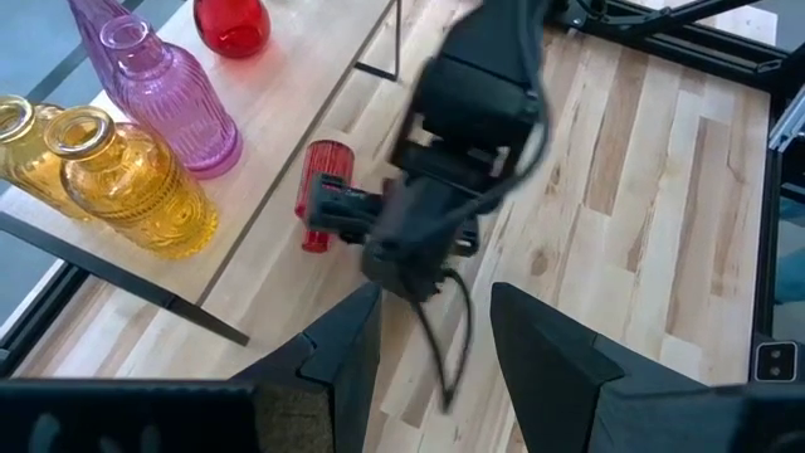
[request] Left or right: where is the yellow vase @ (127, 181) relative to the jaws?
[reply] left
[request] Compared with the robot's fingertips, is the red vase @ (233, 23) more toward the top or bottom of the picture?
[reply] top
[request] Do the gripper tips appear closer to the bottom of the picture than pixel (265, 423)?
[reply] no
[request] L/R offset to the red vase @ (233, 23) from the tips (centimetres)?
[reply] left: 17.0 centimetres
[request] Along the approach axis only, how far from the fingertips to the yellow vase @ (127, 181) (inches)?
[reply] 5.4 inches
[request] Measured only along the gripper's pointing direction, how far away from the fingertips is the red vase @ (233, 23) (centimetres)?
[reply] 32.0 centimetres
